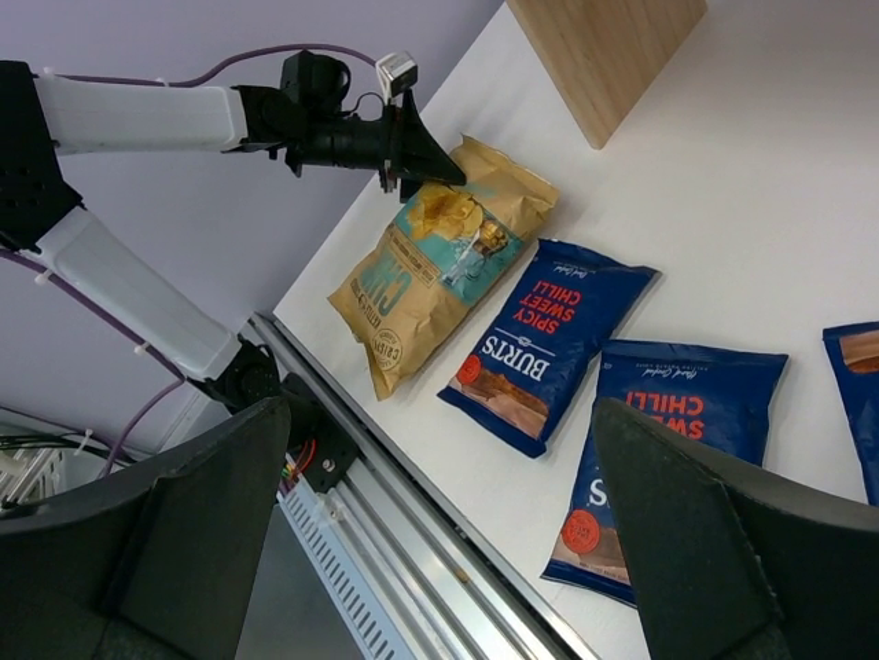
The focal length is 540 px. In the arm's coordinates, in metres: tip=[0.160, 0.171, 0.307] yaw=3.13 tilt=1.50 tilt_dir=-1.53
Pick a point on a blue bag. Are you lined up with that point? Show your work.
Blue bag: at (709, 395)
Where the gripper would land if lowered vertically: (708, 580)
Offset right in the image ≈ 0.037 m
Offset up in the image ≈ 0.111 m
Image right, in the arm's axes = (cos(yaw), sin(yaw)) = (cos(3.13), sin(3.13)) = (-1.000, 0.012)
Image up, in the arm's axes = (-sin(yaw), cos(yaw)) = (-0.012, -1.000)
Move = offset right · image right + offset up · image up = 0.037 · (-1.000, 0.012) + 0.111 · (-0.012, -1.000) = (-0.038, -0.111) m
New position = tip + move = (0.160, 0.171) + (-0.038, -0.111) = (0.122, 0.060) m
Distance to move = √((-0.038)² + (-0.111)²) = 0.117 m
Lined up (within 0.02 m)? 0.117 ≥ 0.02, so no
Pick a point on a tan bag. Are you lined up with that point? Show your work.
Tan bag: at (453, 239)
Where the gripper would land if lowered vertically: (708, 580)
Offset right in the image ≈ -0.147 m
Offset up in the image ≈ 0.335 m
Image right, in the arm's axes = (cos(yaw), sin(yaw)) = (cos(3.13), sin(3.13)) = (-1.000, 0.012)
Image up, in the arm's axes = (-sin(yaw), cos(yaw)) = (-0.012, -1.000)
Move = offset right · image right + offset up · image up = -0.147 · (-1.000, 0.012) + 0.335 · (-0.012, -1.000) = (0.143, -0.337) m
New position = tip + move = (0.160, 0.171) + (0.143, -0.337) = (0.303, -0.166) m
Distance to move = √(0.143² + (-0.337)²) = 0.366 m
Lined up (within 0.02 m)? 0.366 ≥ 0.02, so no
